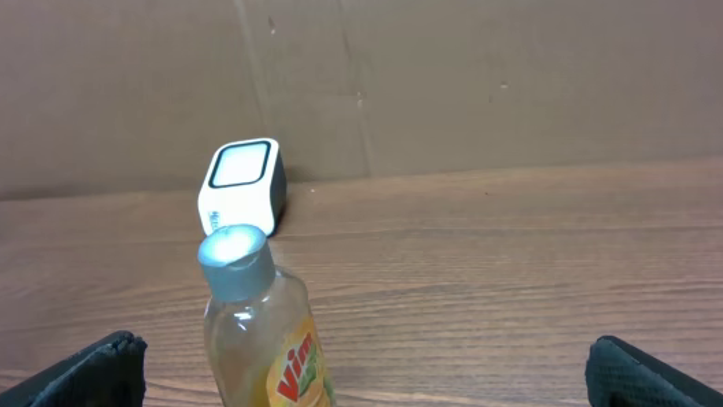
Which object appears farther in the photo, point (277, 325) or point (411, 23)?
point (411, 23)

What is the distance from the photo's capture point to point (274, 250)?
1.691ft

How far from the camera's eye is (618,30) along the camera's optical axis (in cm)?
49.8

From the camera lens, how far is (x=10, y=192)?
2.851 ft

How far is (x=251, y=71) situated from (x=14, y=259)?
0.41 m

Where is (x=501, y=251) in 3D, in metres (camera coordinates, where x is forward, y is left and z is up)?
(0.439, -0.140, -0.048)

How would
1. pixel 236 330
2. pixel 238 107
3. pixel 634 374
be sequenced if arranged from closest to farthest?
1. pixel 634 374
2. pixel 236 330
3. pixel 238 107

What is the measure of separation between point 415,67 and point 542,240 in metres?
0.27

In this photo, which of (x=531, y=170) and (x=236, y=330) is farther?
(x=531, y=170)

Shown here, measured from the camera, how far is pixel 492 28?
529 mm

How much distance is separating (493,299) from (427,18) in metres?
0.35

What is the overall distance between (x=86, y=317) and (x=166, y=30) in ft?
1.30

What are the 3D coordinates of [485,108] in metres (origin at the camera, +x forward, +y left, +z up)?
(0.577, -0.163, 0.125)

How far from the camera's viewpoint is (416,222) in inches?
20.39

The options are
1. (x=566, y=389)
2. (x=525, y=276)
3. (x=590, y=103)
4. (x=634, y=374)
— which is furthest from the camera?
(x=590, y=103)

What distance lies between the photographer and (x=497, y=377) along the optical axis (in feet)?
1.01

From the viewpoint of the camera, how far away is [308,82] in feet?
2.02

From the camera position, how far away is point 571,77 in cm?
53.4

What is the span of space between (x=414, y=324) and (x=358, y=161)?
33.3 cm

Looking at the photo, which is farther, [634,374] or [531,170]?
[531,170]

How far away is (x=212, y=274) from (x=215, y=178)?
1.212 ft

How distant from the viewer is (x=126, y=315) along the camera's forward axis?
1.474 ft

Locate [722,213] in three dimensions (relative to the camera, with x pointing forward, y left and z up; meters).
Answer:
(0.431, -0.362, -0.010)
